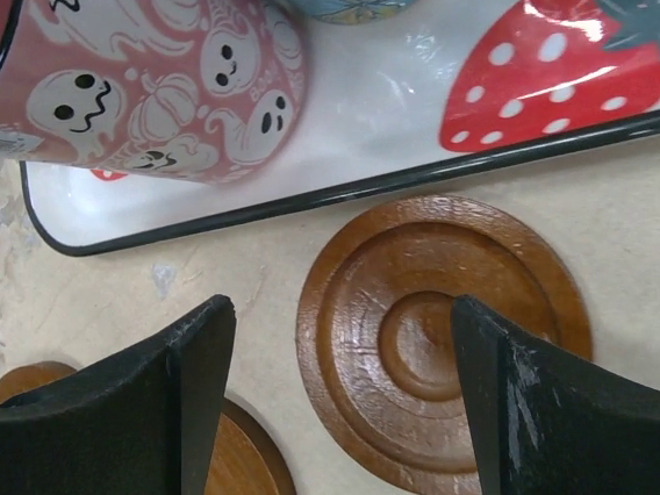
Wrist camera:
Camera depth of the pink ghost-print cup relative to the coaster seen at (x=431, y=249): closer.
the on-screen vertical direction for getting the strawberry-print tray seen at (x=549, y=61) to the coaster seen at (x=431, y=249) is down
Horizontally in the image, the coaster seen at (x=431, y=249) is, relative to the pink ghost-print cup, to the right.
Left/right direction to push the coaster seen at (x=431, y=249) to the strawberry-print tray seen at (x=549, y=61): right.
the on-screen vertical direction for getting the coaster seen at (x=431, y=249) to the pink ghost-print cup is up
